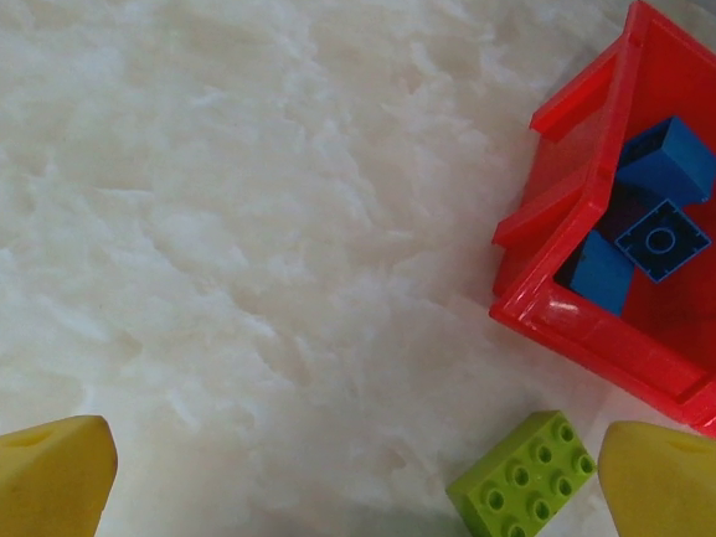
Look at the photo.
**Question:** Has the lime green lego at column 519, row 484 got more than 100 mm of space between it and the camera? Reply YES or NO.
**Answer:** YES

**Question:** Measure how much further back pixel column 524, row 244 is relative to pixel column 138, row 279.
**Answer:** 46 mm

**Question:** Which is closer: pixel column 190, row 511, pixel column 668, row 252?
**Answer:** pixel column 190, row 511

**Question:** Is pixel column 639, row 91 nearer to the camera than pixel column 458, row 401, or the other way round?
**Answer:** pixel column 458, row 401

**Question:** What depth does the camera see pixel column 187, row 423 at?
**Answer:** 191 mm

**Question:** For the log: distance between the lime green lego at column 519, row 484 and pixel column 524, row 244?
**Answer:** 112 mm

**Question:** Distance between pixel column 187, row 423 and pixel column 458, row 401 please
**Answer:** 123 mm

